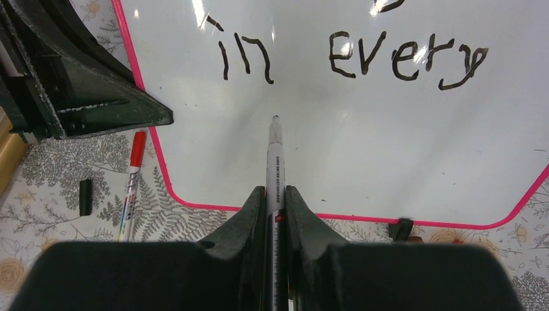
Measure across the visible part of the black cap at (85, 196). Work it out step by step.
Real size ≈ 4.1 cm
Edge pixels: (85, 179), (85, 215)
Size in pixels = 215 − 179 = 36 px
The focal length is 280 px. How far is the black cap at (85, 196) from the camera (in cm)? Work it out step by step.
Depth = focal length × real size ÷ size in pixels = 280 × 4.1 ÷ 36 = 31.9 cm
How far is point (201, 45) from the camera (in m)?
0.197
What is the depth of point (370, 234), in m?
0.321
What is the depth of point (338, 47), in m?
0.192
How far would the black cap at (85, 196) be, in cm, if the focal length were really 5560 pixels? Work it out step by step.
Depth = focal length × real size ÷ size in pixels = 5560 × 4.1 ÷ 36 = 633.2 cm
